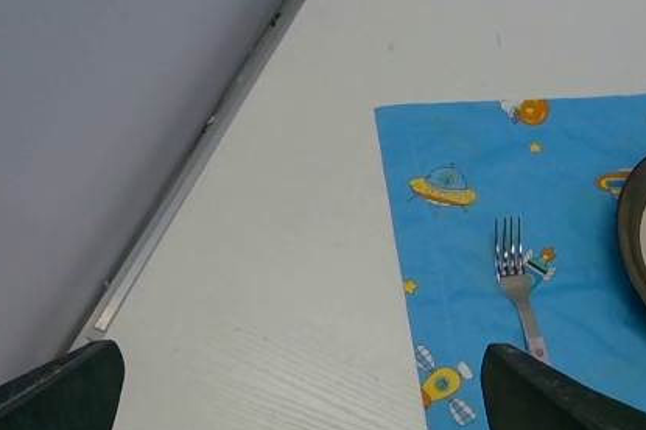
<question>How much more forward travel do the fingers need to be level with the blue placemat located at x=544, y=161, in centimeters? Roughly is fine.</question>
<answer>34 centimeters</answer>
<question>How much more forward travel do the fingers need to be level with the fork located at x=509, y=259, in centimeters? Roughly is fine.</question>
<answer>25 centimeters</answer>
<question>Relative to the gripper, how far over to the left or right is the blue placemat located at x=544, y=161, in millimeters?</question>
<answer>196 millimeters to the right</answer>
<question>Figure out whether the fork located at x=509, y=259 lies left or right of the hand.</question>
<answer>right</answer>
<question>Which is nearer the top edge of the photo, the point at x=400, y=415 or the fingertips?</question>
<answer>the fingertips</answer>
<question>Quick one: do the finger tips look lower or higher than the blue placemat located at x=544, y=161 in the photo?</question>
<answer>lower</answer>
